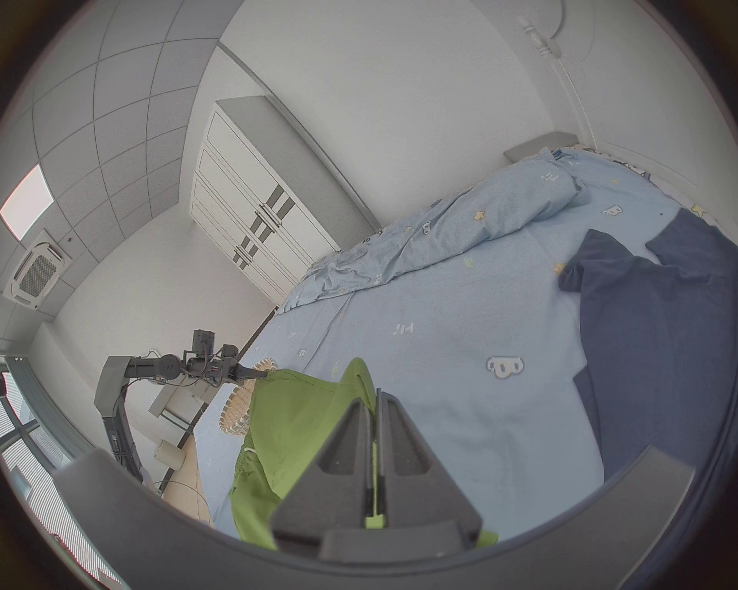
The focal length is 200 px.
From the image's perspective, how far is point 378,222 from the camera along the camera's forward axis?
1.710m

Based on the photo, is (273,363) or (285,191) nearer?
(273,363)

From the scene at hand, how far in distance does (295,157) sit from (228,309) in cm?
253.2

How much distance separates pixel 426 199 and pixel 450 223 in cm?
103.8

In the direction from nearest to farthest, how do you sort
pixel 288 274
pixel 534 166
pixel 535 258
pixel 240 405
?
pixel 535 258
pixel 534 166
pixel 240 405
pixel 288 274

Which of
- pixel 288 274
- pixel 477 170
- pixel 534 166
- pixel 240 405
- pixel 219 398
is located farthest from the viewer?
pixel 288 274

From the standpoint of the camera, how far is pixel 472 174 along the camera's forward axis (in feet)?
3.748

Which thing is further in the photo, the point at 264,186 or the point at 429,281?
the point at 264,186

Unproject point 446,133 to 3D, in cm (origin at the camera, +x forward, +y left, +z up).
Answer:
(103.0, -51.6, 106.4)

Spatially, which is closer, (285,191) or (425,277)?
(425,277)

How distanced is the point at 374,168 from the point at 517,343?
156.7 centimetres

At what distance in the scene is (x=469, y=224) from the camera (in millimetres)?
482

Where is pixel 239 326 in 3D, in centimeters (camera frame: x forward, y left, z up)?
(286.2, 207.7, -50.0)

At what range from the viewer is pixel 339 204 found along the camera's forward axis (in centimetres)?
150.9

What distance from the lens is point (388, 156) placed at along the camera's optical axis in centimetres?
129.2

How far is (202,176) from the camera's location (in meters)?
1.328

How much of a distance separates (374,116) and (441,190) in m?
0.720

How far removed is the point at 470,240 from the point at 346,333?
0.430 metres

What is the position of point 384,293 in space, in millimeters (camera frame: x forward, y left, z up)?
(607, -51, 6)

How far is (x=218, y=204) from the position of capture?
1.538 meters

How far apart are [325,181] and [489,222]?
4.624 feet

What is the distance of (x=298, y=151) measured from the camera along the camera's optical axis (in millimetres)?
1297

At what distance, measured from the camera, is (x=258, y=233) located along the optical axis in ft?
5.318
